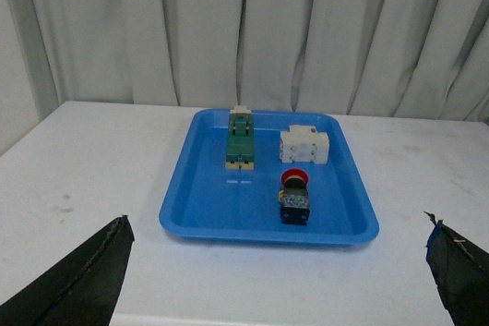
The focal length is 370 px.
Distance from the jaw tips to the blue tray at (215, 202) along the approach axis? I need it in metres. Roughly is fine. 0.32
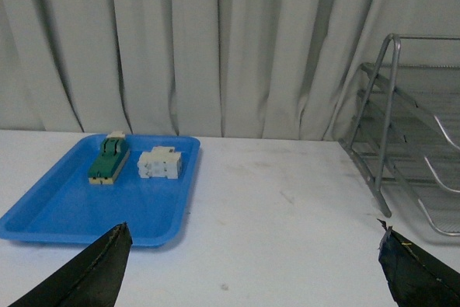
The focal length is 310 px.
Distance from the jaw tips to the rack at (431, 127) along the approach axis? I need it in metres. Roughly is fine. 0.29
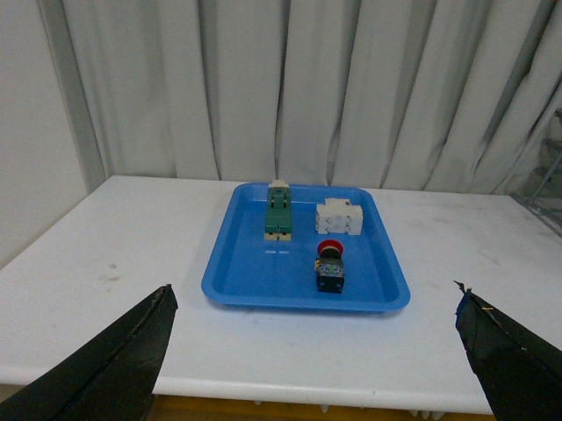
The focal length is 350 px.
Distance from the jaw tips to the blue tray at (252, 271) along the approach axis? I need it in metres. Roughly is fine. 0.32
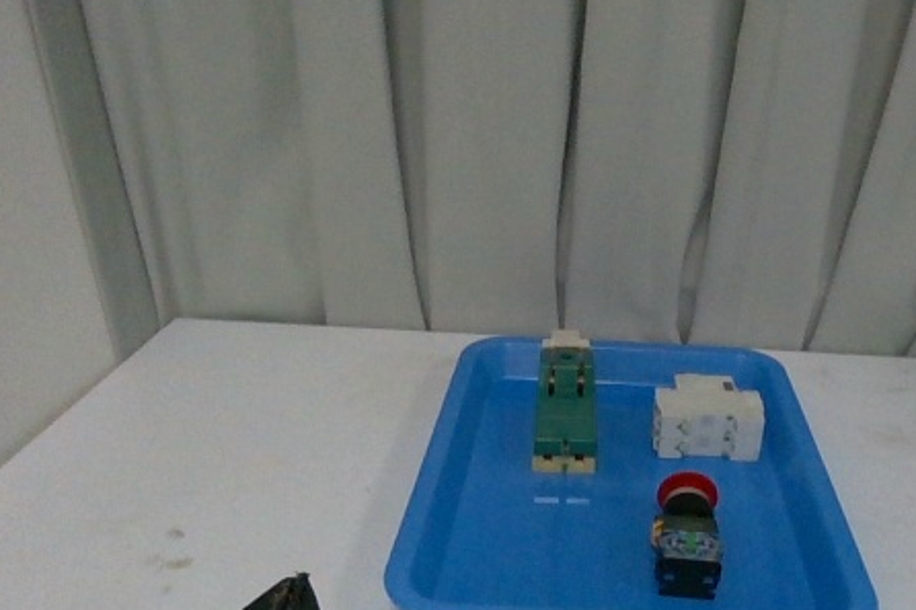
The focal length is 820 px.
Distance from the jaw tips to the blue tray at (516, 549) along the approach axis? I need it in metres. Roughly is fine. 0.31
